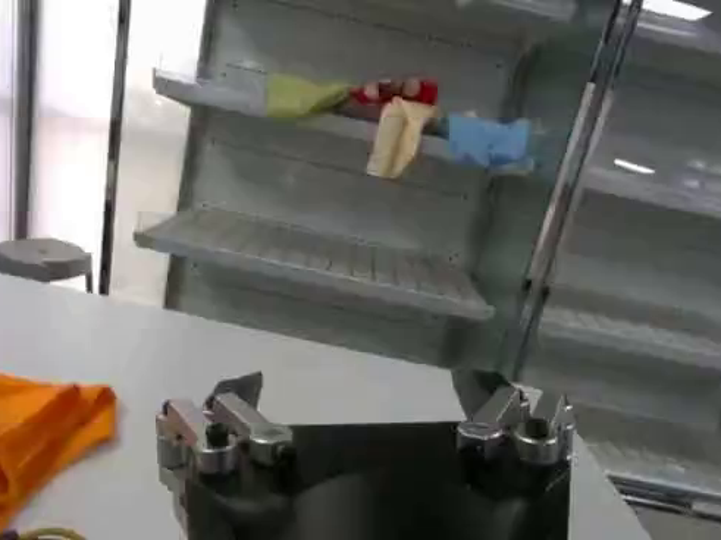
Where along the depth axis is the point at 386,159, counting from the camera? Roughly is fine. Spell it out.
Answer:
one hundred eleven centimetres
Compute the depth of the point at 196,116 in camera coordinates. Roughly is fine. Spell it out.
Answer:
one hundred forty-five centimetres
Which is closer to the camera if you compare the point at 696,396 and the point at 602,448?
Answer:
the point at 602,448
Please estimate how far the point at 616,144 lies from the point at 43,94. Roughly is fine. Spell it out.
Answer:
one hundred eighty-nine centimetres
